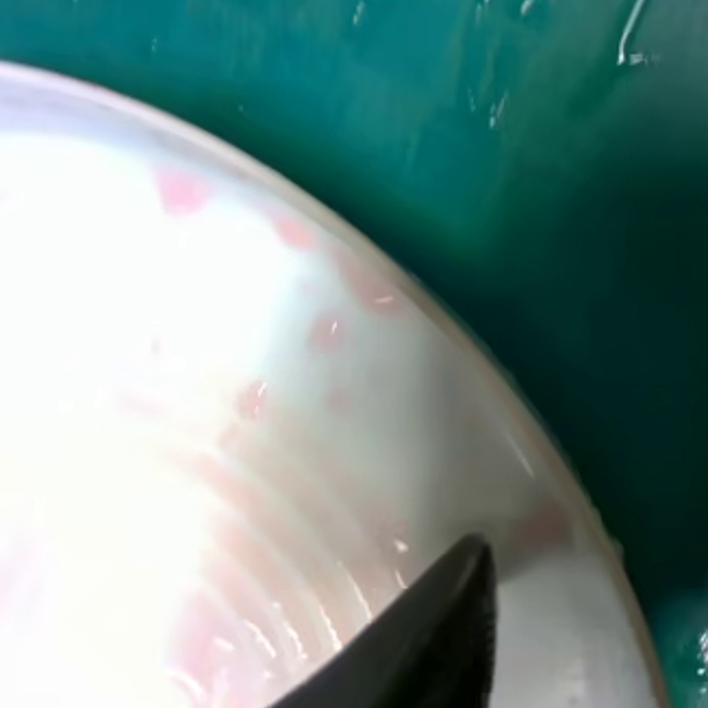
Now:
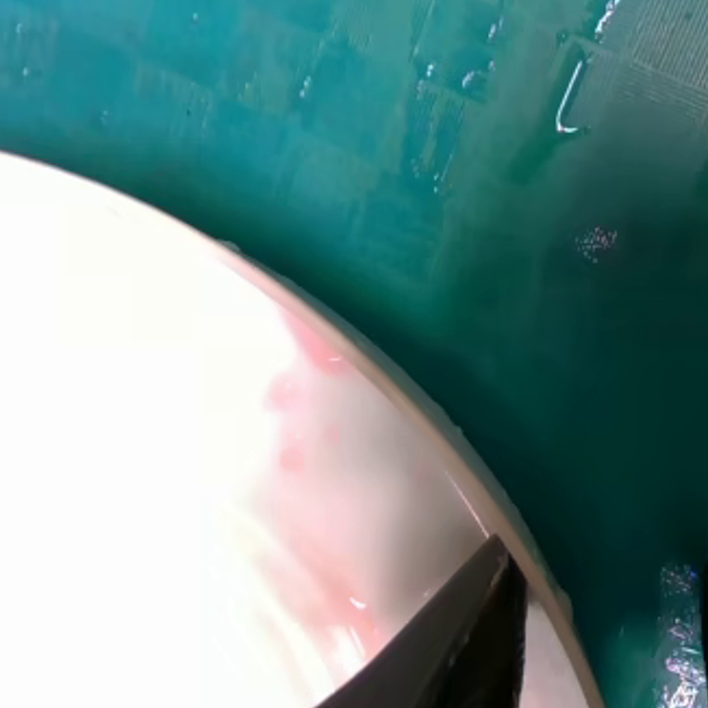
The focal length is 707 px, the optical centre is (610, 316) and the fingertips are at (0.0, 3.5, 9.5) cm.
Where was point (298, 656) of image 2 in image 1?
[339, 592]
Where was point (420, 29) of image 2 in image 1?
out of view
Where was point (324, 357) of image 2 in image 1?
[373, 297]
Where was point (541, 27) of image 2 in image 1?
out of view
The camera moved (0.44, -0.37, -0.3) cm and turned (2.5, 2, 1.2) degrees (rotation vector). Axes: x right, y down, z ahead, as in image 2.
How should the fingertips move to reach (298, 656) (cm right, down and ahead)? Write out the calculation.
In image 1: (339, 592)
Lens distortion: small
Without the rotation = (339, 592) rotated by (-2.5, -2, -1.2) degrees = (311, 639)
Disparity in y = 639 - 656 = -17 px
Pixels from centre = 639 - 316 = 323 px
Depth = (focal length · move down - pixels from centre · move ahead) / disparity = (707 · (-0.37) - 323 · (-0.3)) / (-17) = (-261.59 - (-96.9)) / (-17) = -164.69 / (-17) = 9.7 cm
Right of the camera = (x - centre x) · depth / focal length = (298 - 610) · 9.7 / 707 = -4.3 cm
Down from the camera = (y - centre y) · depth / focal length = (656 - 316) · 9.7 / 707 = 4.7 cm
From the fingertips = (right, down, depth) - fingertips = (-4.3, 4.7, 9.7) - (0.0, 3.5, 9.5) = (-4.3, 1.2, 0.2) cm
Between the fingers? maybe
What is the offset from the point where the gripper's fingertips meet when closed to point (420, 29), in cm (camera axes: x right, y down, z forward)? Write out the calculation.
In image 1: out of view, so can't triangulate
Depth ≈ 9.2 cm
Right of the camera = (x - centre x) · depth / focal length = (420 - 610) · 9.2 / 707 = -2.5 cm
Down from the camera = (y - centre y) · depth / focal length = (29 - 316) · 9.2 / 707 = -3.7 cm
From the fingertips = (right, down, depth) - fingertips = (-2.5, -3.7, 9.2) - (0.0, 3.5, 9.5) = (-2.5, -7.2, -0.3) cm
Between the fingers? no
